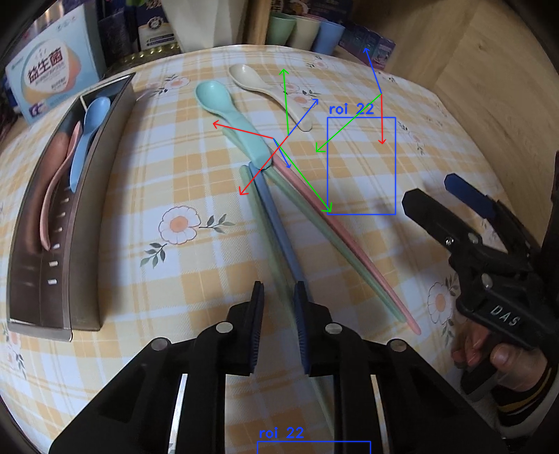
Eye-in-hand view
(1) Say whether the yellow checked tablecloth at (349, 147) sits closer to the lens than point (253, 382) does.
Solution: no
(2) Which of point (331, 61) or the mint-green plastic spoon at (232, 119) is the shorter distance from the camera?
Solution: mint-green plastic spoon at (232, 119)
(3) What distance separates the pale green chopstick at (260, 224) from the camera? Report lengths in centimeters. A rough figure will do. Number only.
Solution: 15
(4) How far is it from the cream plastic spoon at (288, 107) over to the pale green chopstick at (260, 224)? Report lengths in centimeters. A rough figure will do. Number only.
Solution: 13
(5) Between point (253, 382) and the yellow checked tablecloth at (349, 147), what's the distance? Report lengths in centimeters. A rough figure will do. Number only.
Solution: 23
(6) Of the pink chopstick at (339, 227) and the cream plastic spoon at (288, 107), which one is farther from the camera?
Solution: cream plastic spoon
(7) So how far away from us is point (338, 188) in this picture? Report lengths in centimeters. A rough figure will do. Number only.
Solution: 18
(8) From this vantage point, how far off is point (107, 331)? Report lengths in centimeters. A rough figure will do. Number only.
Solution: 10
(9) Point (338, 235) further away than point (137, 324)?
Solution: yes
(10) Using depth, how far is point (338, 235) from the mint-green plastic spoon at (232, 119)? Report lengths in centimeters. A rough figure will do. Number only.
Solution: 13
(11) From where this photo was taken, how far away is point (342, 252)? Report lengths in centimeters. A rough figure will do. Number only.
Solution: 15
